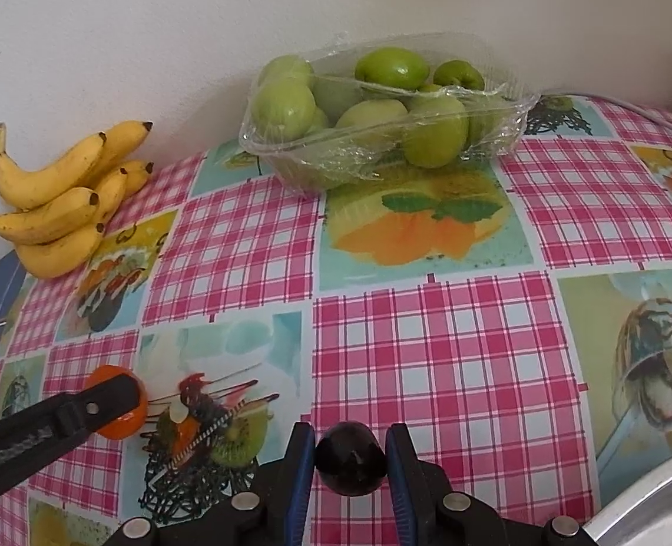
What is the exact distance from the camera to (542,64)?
9.80 inches

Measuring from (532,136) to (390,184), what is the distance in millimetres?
122

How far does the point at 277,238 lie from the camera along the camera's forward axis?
22.6 cm

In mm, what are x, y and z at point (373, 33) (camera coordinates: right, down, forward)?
(29, -206, 258)

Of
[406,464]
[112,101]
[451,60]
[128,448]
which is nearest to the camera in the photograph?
[406,464]

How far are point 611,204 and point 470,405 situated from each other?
15.9 centimetres

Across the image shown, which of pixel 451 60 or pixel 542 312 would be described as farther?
pixel 451 60

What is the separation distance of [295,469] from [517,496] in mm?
95

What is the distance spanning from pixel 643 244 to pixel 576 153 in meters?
0.091

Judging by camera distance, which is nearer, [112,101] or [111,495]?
[111,495]

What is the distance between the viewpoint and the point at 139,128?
0.958ft

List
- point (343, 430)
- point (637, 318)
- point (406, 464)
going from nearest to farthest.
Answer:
point (406, 464)
point (343, 430)
point (637, 318)

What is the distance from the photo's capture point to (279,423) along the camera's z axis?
0.157 meters

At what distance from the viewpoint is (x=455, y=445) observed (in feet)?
0.429

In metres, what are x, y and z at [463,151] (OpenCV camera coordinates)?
(0.078, -0.079, 0.208)

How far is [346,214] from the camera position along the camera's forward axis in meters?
0.221

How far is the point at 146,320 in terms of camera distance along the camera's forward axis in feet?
0.719

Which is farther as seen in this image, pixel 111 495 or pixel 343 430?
pixel 111 495

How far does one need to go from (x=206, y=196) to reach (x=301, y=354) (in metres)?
0.179

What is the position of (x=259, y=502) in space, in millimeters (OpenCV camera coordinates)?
(-18, 51, 69)

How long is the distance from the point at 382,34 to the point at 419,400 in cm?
28.3

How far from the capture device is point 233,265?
8.77 inches

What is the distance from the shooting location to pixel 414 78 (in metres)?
0.213
